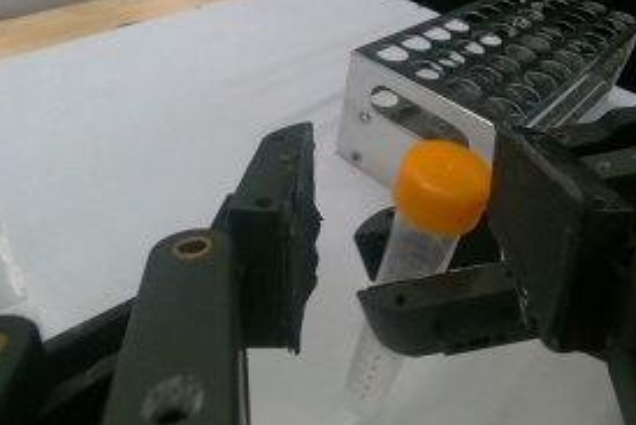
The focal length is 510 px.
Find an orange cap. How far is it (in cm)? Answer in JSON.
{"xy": [444, 175], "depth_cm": 9.7}
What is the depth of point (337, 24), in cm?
47.9
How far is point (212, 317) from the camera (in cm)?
5.9
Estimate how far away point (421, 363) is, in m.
0.22
